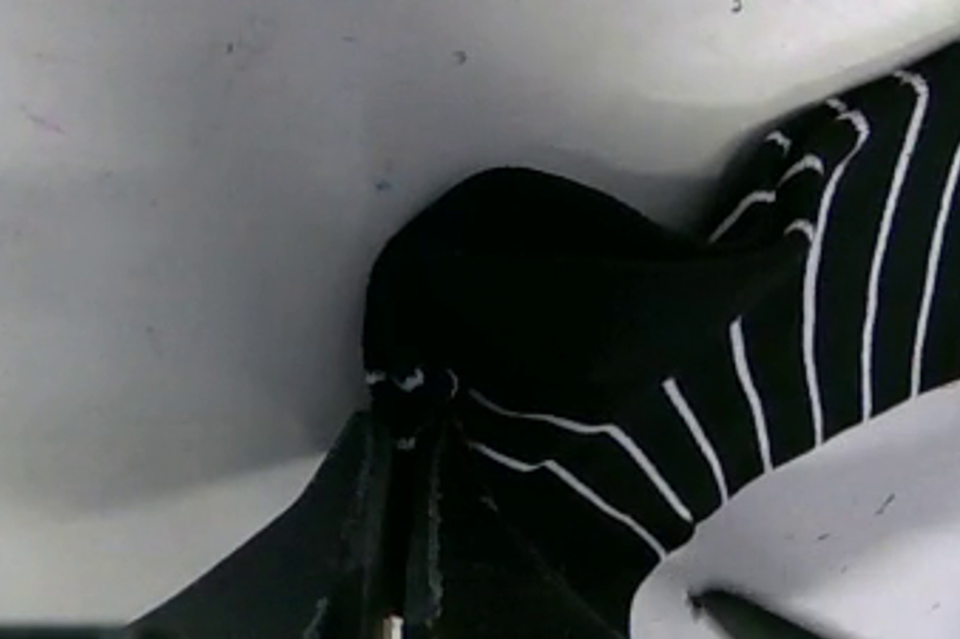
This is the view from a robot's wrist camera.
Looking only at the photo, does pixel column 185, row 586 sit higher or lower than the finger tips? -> lower
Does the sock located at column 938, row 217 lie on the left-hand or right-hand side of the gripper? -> right
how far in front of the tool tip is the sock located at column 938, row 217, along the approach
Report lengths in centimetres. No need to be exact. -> 4
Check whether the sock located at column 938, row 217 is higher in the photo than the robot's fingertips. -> yes
